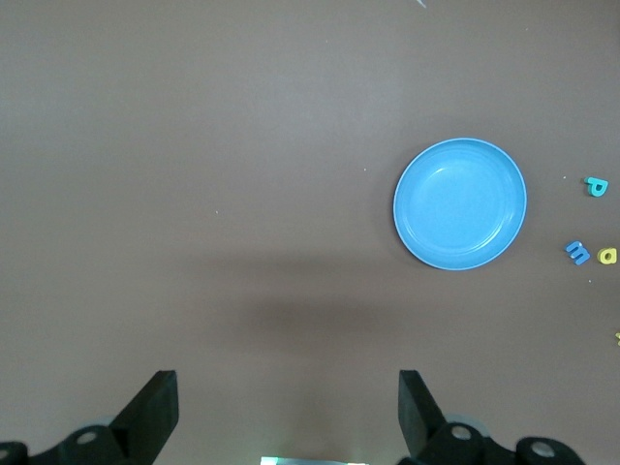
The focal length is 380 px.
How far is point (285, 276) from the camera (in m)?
0.603
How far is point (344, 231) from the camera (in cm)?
58.8
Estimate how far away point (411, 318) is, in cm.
61.1
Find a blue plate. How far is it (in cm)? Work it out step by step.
Pixel: (459, 198)
Edge pixels: (393, 204), (526, 204)
Size in pixels = 526 − 393 = 133 px
True size ≈ 19.5 cm
Distance = focal length × true size / size in pixels = 380 × 19.5 / 133 = 55.7 cm
